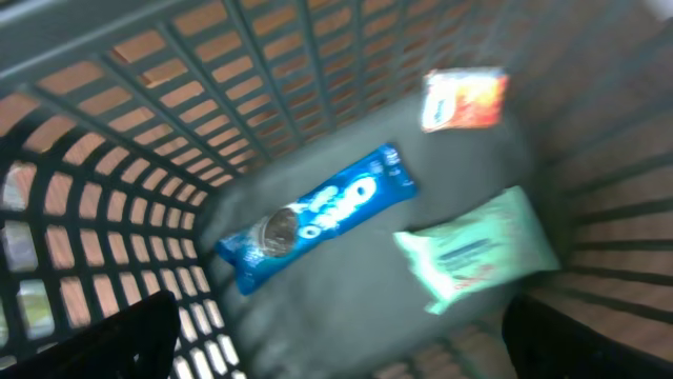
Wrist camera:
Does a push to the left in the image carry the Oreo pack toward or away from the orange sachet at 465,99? away from
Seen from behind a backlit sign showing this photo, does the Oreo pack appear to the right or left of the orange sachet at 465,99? right
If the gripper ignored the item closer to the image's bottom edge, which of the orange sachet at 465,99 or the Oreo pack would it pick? the orange sachet
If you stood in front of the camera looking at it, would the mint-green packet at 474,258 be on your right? no
